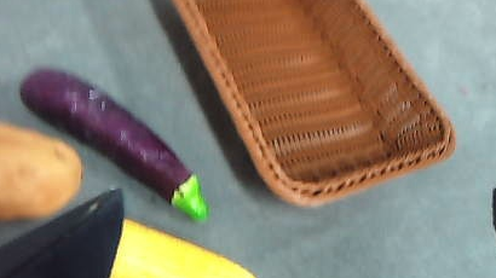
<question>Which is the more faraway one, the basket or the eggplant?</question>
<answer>basket</answer>
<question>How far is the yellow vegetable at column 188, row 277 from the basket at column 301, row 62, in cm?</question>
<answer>26.9</answer>
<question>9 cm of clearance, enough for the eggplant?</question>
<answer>yes</answer>
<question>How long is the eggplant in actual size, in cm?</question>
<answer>15.3</answer>
